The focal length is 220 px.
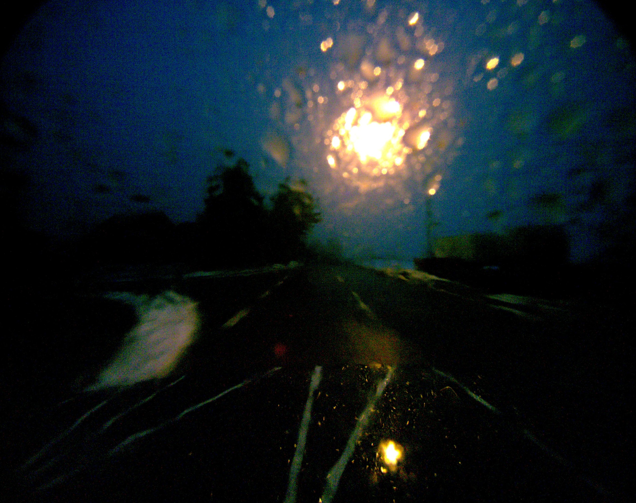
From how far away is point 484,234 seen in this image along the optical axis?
14.3 meters

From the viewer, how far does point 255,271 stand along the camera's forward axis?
21.8 metres

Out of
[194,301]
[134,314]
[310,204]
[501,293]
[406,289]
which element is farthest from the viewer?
[310,204]

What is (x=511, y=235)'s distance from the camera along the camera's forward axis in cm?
1351

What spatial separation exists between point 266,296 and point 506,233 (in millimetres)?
15026

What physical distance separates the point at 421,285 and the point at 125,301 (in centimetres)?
1190

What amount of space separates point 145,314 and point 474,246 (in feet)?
55.3

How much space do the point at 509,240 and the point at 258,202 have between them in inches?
955

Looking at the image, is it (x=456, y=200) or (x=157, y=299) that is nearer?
(x=456, y=200)

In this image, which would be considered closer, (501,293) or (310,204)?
(501,293)

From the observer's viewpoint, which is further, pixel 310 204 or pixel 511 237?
pixel 310 204

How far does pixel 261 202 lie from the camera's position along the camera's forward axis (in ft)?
89.5

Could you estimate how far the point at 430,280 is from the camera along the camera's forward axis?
11.4 meters

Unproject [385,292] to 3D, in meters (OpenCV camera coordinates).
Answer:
(2.50, 1.46, 8.47)

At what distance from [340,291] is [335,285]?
5.92ft

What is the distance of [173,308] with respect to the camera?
6657mm

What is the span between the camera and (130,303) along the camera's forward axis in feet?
26.1

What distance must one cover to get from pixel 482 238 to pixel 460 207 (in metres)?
16.0

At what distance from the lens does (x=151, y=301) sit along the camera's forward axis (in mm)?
7513

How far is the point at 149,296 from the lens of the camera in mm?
10057

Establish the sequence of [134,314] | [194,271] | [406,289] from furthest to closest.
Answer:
[194,271], [406,289], [134,314]

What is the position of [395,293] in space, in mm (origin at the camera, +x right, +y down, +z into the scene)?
(2892, 1474, 8424)

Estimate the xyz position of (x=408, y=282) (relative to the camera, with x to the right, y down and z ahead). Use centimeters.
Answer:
(453, 144, 1129)
